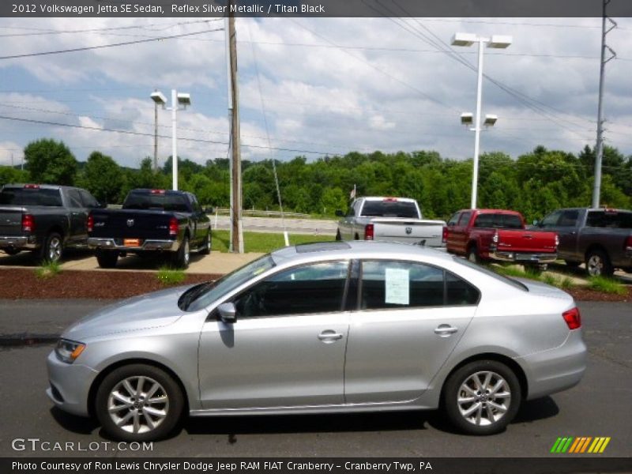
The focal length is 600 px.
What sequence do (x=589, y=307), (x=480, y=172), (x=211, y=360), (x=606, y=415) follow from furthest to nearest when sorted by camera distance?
(x=480, y=172)
(x=589, y=307)
(x=606, y=415)
(x=211, y=360)

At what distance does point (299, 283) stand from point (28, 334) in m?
5.18

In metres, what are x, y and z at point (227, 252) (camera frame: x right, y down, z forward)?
(-2.94, 0.51, 19.73)

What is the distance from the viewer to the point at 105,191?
53.3 meters

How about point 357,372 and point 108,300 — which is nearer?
point 357,372

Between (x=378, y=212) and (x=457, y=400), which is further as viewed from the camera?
(x=378, y=212)

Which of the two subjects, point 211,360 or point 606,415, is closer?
point 211,360

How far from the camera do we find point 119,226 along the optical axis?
1325cm

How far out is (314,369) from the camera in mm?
4727

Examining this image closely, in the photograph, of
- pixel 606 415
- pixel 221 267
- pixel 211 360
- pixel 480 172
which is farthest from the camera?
pixel 480 172

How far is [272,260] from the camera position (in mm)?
5348

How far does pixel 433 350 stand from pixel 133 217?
9.91 m

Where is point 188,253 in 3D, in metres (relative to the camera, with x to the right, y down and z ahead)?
(-3.20, 0.41, 15.01)

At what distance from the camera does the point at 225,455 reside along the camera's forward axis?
4492mm

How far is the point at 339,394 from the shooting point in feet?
15.6

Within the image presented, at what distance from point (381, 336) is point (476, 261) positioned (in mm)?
11687

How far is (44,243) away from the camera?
1403 cm

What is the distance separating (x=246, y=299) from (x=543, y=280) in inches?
402

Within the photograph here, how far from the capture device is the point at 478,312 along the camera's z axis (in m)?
4.93

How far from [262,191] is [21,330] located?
6711 cm

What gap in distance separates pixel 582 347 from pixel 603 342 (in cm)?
378

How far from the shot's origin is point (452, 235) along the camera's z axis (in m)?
17.9

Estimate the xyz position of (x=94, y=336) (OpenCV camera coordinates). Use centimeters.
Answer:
(-174, 78, 469)
